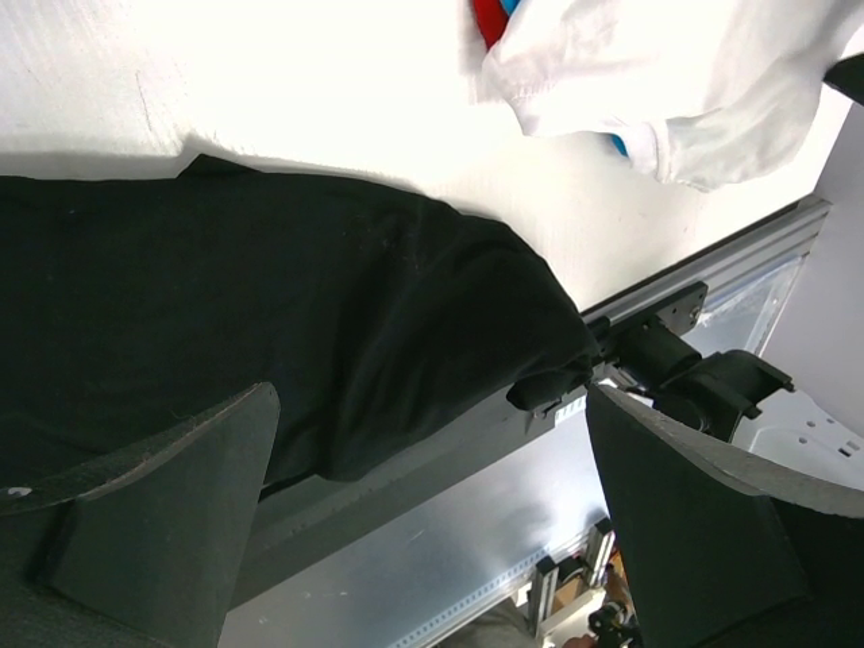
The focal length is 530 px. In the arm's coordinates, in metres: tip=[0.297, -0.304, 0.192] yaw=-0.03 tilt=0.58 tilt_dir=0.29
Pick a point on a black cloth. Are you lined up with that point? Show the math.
Black cloth: pixel (388, 309)
Spot straight below the gripper: (254, 178)
Error right in the picture ≈ 0.054 m
Error up in the picture ≈ -0.086 m
Picture right, in the arm's axes = (cos(yaw), sin(yaw)) = (cos(-0.03), sin(-0.03)) = (1.000, -0.030)
Picture up, in the arm's axes = (-sin(yaw), cos(yaw)) = (0.030, 1.000)
Move = error right · picture right + error up · picture up = 0.054 · (1.000, -0.030) + (-0.086) · (0.030, 1.000) = (0.051, -0.088) m
New position = tip + move = (0.297, -0.304) + (0.051, -0.088) = (0.348, -0.392) m
Length of the move = √(0.051² + (-0.088)²) = 0.102 m
Lined up (within 0.02 m)? 0.102 ≥ 0.02, so no
